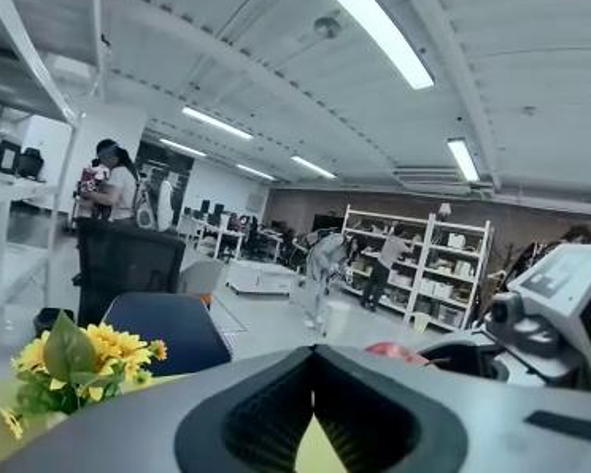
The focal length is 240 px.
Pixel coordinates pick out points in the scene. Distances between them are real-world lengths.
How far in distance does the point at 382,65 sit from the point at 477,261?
3297mm

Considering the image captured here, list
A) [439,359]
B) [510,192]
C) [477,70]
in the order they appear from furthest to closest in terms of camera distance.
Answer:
[510,192] > [477,70] > [439,359]

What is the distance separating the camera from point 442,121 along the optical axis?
2.561 metres

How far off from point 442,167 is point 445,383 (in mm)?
4699

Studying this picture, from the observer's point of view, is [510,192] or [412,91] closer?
[412,91]

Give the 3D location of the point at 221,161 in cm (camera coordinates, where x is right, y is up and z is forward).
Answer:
(-160.2, 162.6, 495.0)

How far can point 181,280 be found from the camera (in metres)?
1.463

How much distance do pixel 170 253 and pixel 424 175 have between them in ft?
14.424

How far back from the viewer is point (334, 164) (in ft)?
16.331

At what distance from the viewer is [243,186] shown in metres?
5.046

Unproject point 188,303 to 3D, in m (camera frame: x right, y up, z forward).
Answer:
(-0.368, -0.232, 0.776)

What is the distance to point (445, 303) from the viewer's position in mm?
3578

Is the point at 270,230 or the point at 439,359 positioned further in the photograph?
the point at 270,230

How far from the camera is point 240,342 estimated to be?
219.1 centimetres

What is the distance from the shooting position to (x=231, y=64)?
2.287m

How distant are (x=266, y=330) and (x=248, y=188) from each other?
3341 millimetres

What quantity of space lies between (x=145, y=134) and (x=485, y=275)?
23.805 feet

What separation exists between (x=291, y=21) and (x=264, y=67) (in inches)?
30.66

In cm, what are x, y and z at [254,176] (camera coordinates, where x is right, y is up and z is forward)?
(-89.5, 131.0, 515.7)

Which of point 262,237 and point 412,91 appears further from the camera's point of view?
point 262,237

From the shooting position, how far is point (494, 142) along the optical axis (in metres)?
2.457

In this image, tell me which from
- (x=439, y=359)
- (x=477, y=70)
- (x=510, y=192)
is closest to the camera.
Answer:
(x=439, y=359)

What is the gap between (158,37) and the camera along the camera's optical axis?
213.7 centimetres
